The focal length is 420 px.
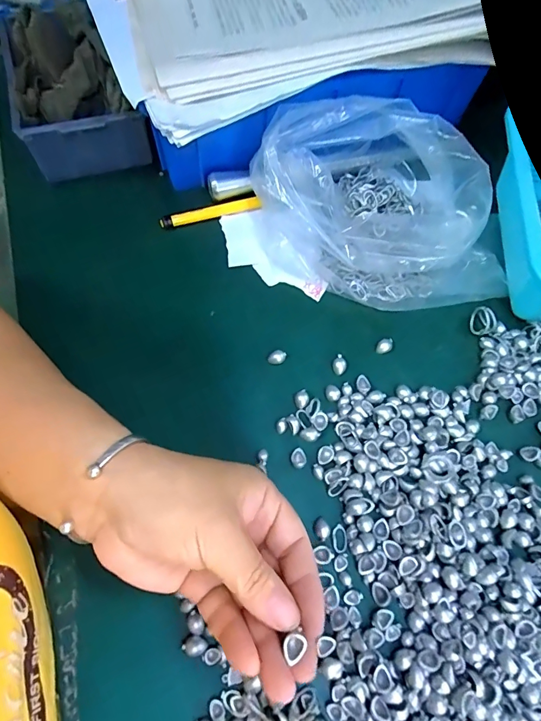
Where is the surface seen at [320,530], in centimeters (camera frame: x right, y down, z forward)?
(3.1, 10.5, 25.6)

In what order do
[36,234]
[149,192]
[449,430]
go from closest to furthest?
[449,430]
[36,234]
[149,192]

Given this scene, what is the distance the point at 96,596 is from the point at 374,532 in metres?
0.168

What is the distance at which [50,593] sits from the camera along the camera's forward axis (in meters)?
0.239

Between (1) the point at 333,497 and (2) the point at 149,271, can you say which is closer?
(1) the point at 333,497

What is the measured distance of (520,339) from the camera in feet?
1.016

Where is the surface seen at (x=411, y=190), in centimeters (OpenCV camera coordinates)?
(11.4, -13.8, 33.6)

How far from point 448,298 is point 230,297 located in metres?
0.171

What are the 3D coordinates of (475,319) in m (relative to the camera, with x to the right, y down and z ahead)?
(0.157, -0.032, 0.318)

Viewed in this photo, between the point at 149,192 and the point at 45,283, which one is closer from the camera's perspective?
the point at 45,283

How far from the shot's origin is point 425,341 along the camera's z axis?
12.37 inches

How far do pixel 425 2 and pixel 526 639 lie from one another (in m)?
0.388

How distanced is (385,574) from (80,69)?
42.2 centimetres

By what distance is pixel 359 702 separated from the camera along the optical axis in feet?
0.734

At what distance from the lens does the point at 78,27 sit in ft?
1.113

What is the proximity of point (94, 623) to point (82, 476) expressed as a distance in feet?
0.344

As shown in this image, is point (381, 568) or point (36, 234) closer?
point (381, 568)

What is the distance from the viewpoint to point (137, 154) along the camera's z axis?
34.7 cm

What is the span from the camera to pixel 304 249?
0.328 metres

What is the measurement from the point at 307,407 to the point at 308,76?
211 millimetres

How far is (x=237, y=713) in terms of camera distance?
219 mm

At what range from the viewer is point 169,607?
239 millimetres

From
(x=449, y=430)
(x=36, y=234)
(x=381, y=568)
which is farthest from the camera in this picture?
(x=36, y=234)
